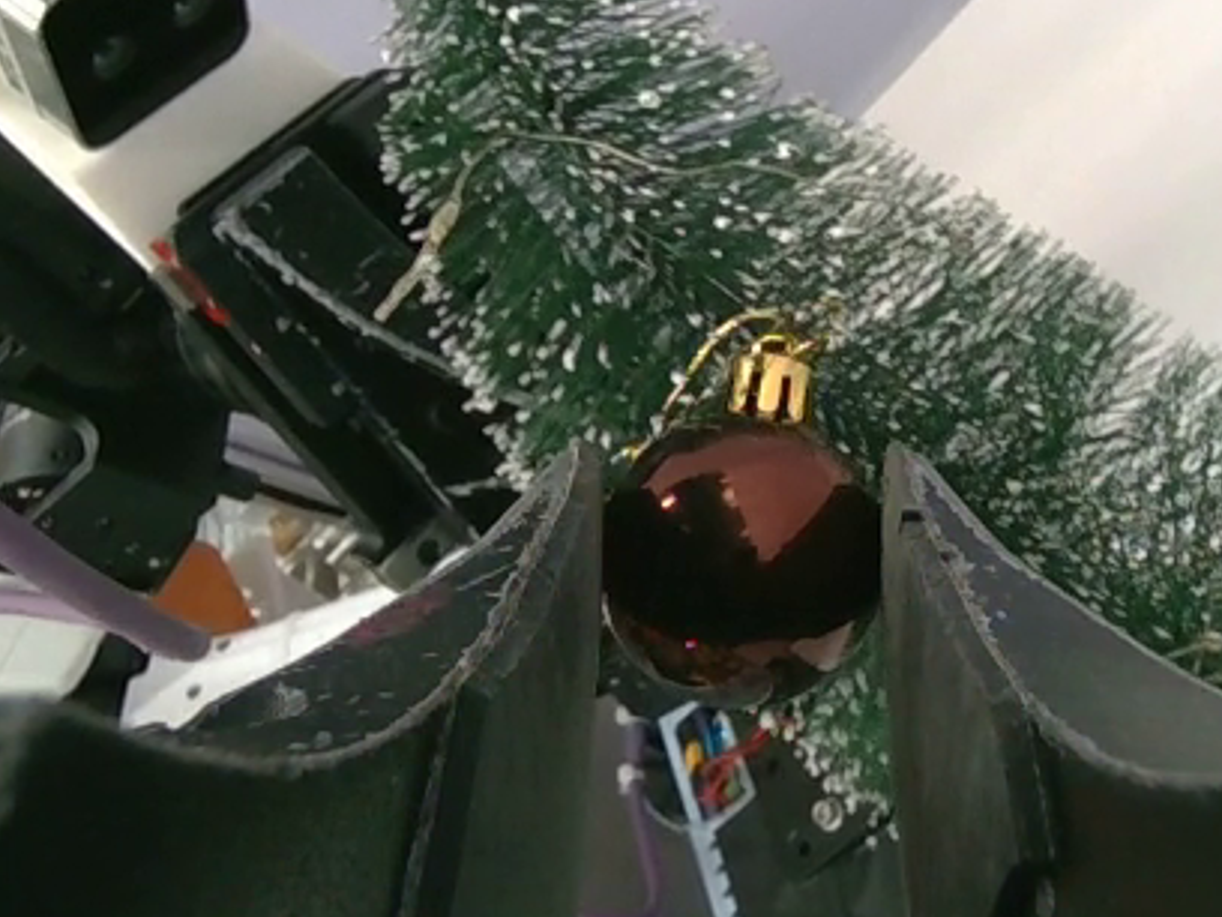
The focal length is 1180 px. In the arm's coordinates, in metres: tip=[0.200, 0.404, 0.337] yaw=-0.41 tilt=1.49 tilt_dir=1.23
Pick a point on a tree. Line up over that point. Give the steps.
Tree: pixel (633, 181)
Where the gripper would land: (752, 477)
Error right in the picture ≈ -0.010 m
Error up in the picture ≈ 0.045 m
Picture right, in the arm's axes = (cos(yaw), sin(yaw)) = (cos(-0.41), sin(-0.41)) = (0.917, -0.399)
Picture up, in the arm's axes = (-sin(yaw), cos(yaw)) = (0.399, 0.917)
Move = error right · picture right + error up · picture up = -0.010 · (0.917, -0.399) + 0.045 · (0.399, 0.917) = (0.009, 0.045) m
Goal = tip + move = (0.200, 0.404) + (0.009, 0.045) = (0.209, 0.449) m
Distance to move = √(0.009² + 0.045²) = 0.046 m
Lined up to begin with (within 0.02 m)? 0.046 ≥ 0.02, so no
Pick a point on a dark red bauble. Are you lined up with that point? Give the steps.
Dark red bauble: pixel (738, 525)
Where the gripper would land: (752, 477)
Error right in the picture ≈ 0.003 m
Error up in the picture ≈ -0.009 m
Picture right, in the arm's axes = (cos(yaw), sin(yaw)) = (cos(-0.41), sin(-0.41)) = (0.917, -0.399)
Picture up, in the arm's axes = (-sin(yaw), cos(yaw)) = (0.399, 0.917)
Move = error right · picture right + error up · picture up = 0.003 · (0.917, -0.399) + (-0.009) · (0.399, 0.917) = (-0.001, -0.009) m
Goal = tip + move = (0.200, 0.404) + (-0.001, -0.009) = (0.199, 0.395) m
Distance to move = √((-0.001)² + (-0.009)²) = 0.009 m
Lined up (within 0.02 m)? 0.009 < 0.02, so yes
